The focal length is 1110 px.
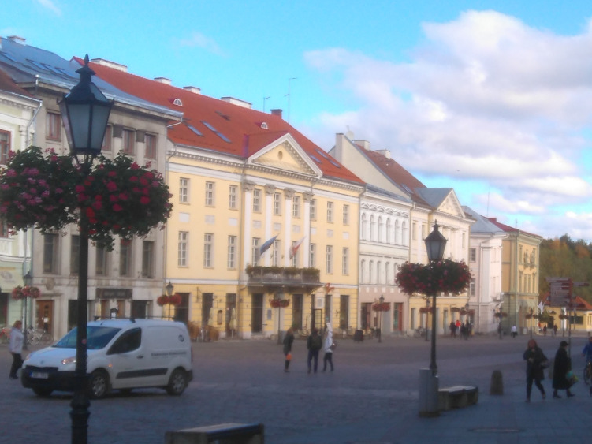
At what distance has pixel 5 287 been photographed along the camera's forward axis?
53.8 m

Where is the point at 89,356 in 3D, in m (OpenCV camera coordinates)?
(-4.72, 3.10, 25.72)

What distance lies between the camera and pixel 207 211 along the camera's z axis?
6874cm

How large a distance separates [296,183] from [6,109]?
84.9 ft

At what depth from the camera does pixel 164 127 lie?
63.8 meters

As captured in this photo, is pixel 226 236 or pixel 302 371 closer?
pixel 302 371

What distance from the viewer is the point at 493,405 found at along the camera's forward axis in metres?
25.3

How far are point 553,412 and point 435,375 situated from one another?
127 inches

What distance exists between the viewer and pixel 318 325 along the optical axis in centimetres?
7768

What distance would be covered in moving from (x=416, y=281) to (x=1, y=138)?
3223 centimetres

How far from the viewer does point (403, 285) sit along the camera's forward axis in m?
30.9

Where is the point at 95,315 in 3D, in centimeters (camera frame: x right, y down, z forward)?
(-1095, 517, 6168)

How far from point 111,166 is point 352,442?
6.95m

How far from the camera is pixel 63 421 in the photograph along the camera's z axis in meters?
19.4

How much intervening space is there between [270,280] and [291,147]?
9.43m

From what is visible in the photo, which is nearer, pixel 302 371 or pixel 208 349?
pixel 302 371

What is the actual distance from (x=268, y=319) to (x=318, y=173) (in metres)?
11.2

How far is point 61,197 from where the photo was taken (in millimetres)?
11516

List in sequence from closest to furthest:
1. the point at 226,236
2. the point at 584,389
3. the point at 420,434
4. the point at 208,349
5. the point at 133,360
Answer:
the point at 420,434, the point at 133,360, the point at 584,389, the point at 208,349, the point at 226,236

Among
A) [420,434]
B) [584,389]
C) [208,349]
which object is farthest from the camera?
[208,349]

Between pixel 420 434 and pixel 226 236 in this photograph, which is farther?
pixel 226 236

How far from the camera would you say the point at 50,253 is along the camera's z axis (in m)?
57.4

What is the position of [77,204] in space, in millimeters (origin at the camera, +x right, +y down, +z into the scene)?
(-2189, -169, 11369)
